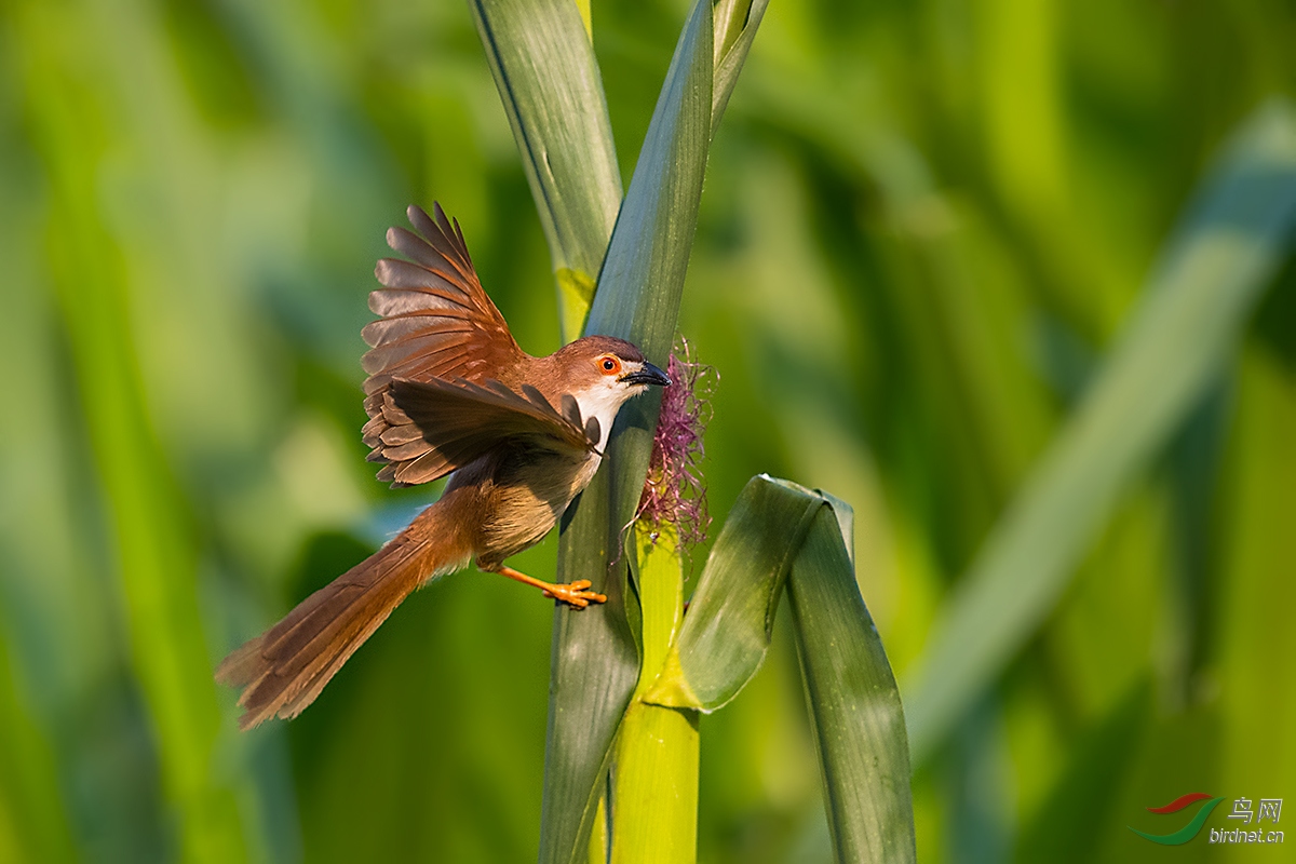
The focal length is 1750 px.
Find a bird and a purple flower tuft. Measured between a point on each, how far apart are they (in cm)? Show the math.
Bird: pixel (458, 436), depth ≈ 53.4 cm
Purple flower tuft: pixel (680, 453), depth ≈ 56.1 cm
Difference across the image ≈ 6.9 cm
Depth difference = 56.1 - 53.4 = 2.7 cm
Distance = √(difference across the image² + depth difference²) = √(6.9² + 2.7²) = 7.4 cm
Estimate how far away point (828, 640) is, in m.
0.509
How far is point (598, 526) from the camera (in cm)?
51.1
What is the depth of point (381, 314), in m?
0.564
